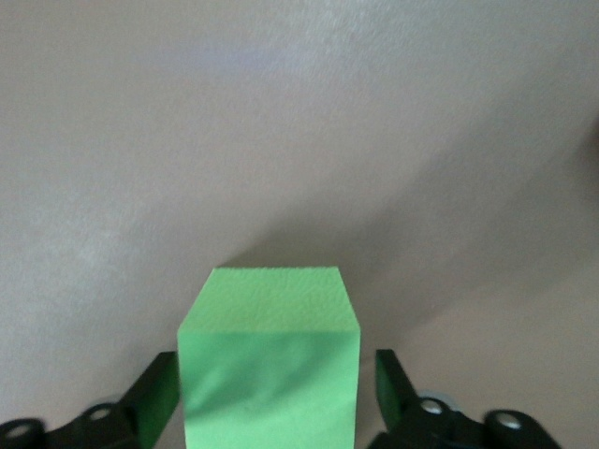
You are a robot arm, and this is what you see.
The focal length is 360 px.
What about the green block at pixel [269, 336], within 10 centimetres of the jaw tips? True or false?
True
